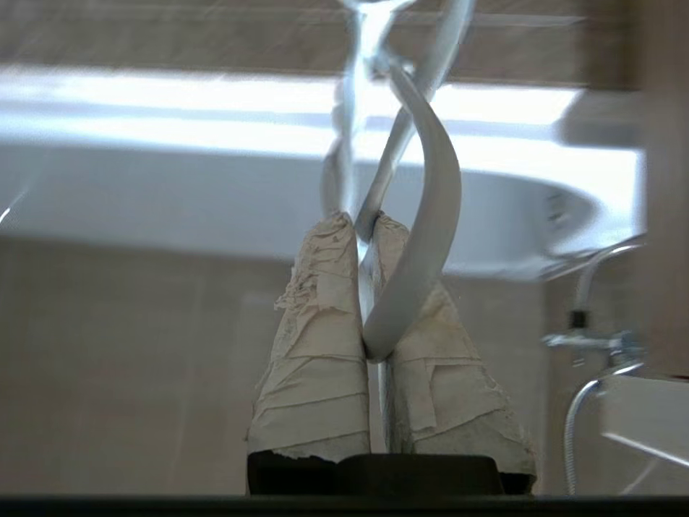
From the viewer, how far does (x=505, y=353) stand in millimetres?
1253

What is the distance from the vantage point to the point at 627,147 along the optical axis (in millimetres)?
443

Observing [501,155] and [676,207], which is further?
[501,155]

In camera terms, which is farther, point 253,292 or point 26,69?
point 253,292

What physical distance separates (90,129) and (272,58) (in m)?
0.225

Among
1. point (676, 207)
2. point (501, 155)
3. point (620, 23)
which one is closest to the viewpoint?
point (676, 207)

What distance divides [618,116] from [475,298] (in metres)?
0.906

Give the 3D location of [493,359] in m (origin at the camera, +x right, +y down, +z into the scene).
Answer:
(0.393, 0.269, 1.251)

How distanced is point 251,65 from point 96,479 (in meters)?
1.264

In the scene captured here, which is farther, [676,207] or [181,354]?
[181,354]

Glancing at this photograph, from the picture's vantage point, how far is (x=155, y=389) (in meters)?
1.270

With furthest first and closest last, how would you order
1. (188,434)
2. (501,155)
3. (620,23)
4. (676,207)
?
1. (188,434)
2. (501,155)
3. (620,23)
4. (676,207)

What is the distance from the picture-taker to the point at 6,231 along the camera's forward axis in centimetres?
126.6

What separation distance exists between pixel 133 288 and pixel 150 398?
0.313 m

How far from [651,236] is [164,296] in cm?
122.9

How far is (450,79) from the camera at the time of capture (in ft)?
1.307

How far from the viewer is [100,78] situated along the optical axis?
427 mm

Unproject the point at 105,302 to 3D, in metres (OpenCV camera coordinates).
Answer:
(-0.691, 0.129, 1.320)

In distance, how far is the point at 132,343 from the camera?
4.250 feet

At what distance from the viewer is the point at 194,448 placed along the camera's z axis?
1239mm

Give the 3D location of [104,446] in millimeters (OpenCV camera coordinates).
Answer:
(-658, 516, 1242)

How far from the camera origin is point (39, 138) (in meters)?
0.507

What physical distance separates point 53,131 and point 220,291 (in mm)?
851
